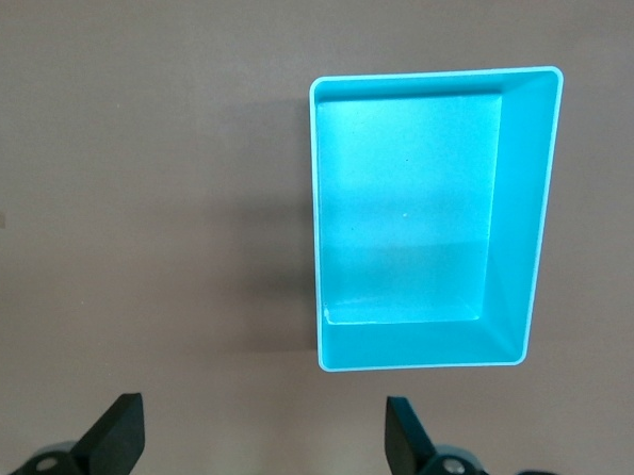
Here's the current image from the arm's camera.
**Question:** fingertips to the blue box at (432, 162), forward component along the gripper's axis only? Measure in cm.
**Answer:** 36.6 cm along the approach axis.

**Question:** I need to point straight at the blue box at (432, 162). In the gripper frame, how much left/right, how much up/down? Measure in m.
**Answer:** Move the gripper 0.185 m right and 0.137 m up.

